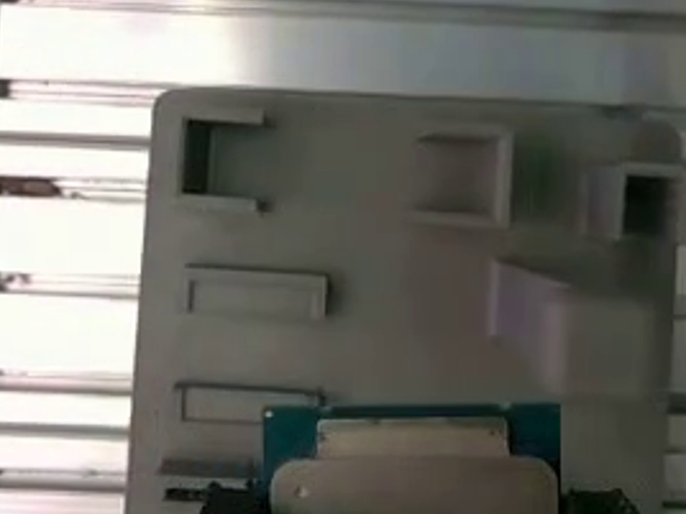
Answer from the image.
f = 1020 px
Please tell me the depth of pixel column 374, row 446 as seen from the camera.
5.9 inches
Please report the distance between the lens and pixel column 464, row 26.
16.3 inches
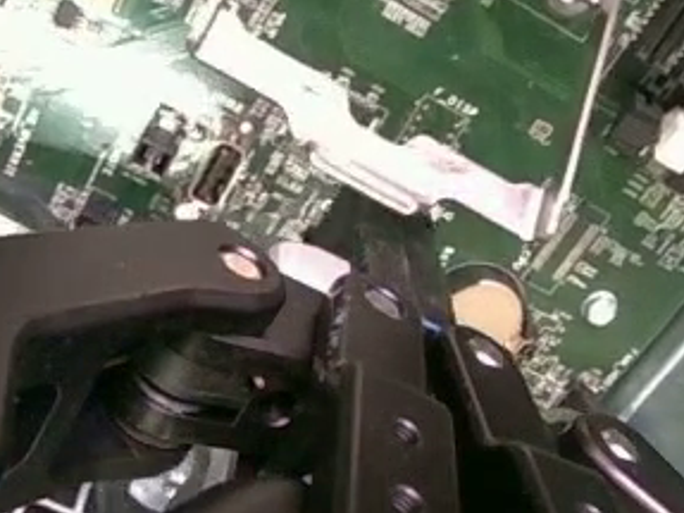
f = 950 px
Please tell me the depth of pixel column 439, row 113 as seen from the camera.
7.6 inches
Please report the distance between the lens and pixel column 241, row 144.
7.2 inches
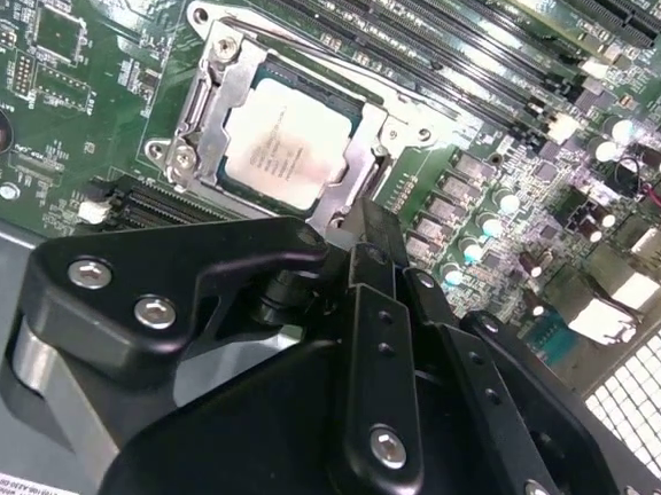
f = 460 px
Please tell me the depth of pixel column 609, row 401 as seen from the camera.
7.4 inches
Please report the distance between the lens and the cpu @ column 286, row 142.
7.0 inches
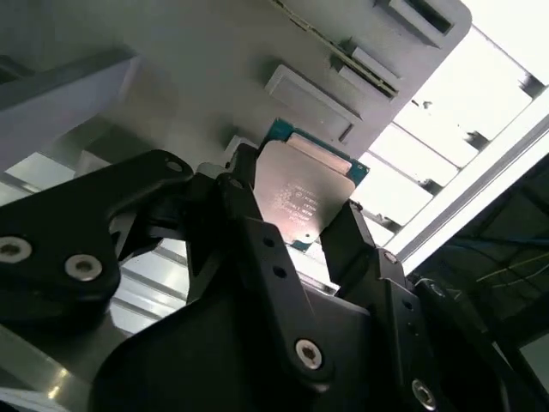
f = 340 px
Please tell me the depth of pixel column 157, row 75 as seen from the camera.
7.7 inches
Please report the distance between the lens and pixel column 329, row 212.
5.8 inches
